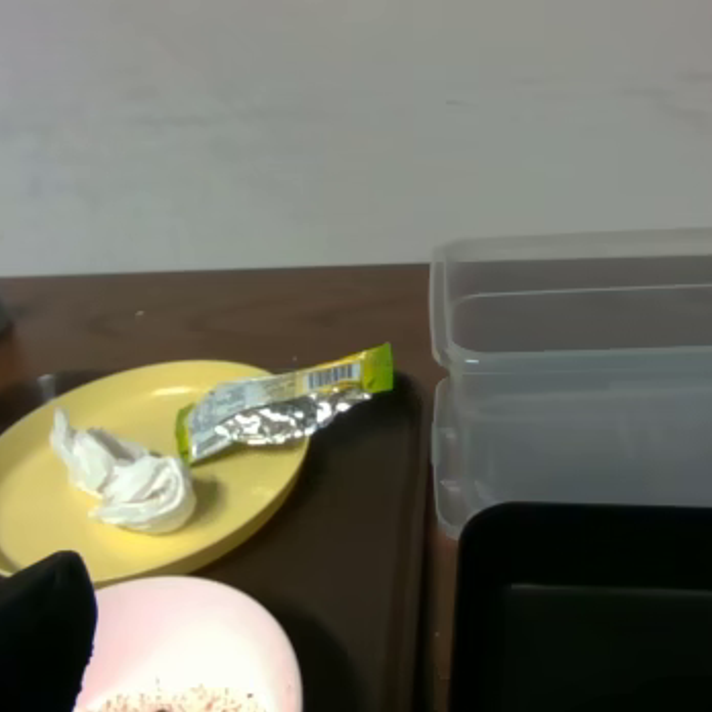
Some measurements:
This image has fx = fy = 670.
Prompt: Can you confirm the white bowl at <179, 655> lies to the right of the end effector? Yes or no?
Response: no

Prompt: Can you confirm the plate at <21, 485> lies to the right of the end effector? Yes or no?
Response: no

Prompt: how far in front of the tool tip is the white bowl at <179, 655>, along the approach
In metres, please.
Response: approx. 0.114 m

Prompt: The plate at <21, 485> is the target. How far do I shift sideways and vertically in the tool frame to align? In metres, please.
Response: left 0.213 m / down 0.139 m

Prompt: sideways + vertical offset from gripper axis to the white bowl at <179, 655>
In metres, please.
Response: left 0.089 m / down 0.138 m

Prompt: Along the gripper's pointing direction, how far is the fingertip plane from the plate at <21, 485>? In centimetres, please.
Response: approx. 22.8 cm

